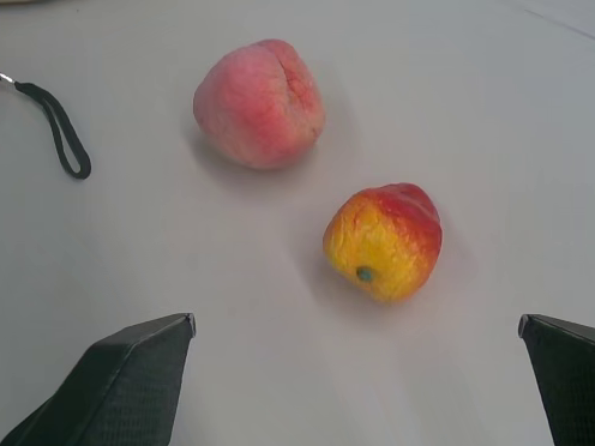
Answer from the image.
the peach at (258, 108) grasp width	0.064 meters.
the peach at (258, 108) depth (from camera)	0.230 meters.
